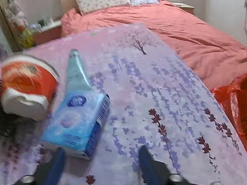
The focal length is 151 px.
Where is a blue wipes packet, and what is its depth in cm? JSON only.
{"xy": [76, 121], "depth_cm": 14.3}
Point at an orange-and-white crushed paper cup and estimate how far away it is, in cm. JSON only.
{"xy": [27, 90], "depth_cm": 15.5}
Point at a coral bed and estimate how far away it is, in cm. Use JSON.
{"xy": [188, 34], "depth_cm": 85.7}
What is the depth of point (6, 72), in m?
0.154
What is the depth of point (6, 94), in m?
0.141
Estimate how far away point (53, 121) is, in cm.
14.9
